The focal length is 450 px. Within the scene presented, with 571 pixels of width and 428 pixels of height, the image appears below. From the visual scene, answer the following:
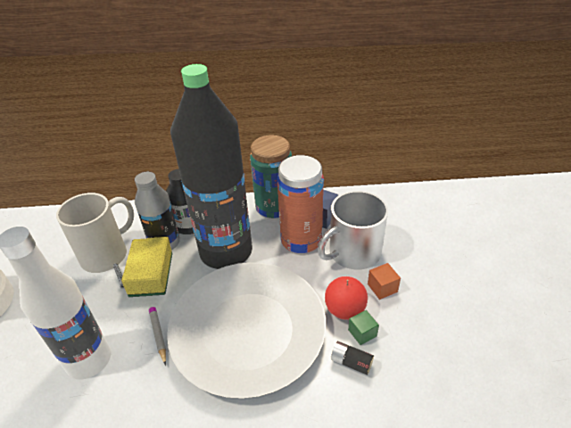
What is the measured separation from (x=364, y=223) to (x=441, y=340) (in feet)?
0.724

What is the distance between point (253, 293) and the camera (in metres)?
0.676

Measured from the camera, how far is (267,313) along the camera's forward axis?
2.130 ft

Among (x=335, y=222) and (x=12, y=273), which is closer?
(x=335, y=222)

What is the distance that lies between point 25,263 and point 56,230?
0.363 m

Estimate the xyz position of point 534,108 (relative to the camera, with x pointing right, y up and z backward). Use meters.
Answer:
(1.401, 0.594, -2.555)

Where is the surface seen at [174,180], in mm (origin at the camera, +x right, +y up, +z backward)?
(-175, 53, -715)

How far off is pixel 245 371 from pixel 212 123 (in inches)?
12.46

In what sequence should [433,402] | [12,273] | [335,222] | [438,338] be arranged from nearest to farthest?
[433,402], [438,338], [335,222], [12,273]

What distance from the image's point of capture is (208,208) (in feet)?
2.073

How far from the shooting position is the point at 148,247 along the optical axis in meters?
0.706

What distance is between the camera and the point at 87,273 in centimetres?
72.2

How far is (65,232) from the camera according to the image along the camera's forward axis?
0.670 m

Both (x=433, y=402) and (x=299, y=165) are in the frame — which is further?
(x=299, y=165)

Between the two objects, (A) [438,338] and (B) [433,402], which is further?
(A) [438,338]

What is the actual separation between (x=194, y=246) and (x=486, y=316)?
0.460 meters

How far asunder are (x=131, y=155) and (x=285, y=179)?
188.9 cm

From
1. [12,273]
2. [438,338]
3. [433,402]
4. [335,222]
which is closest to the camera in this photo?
[433,402]

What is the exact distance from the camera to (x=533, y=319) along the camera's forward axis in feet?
2.072

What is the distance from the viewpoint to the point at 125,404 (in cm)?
56.1

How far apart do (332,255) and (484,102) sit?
90.86 inches

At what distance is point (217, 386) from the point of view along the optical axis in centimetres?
55.5

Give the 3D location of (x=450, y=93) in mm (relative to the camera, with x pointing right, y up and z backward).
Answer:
(983, 722, -2718)
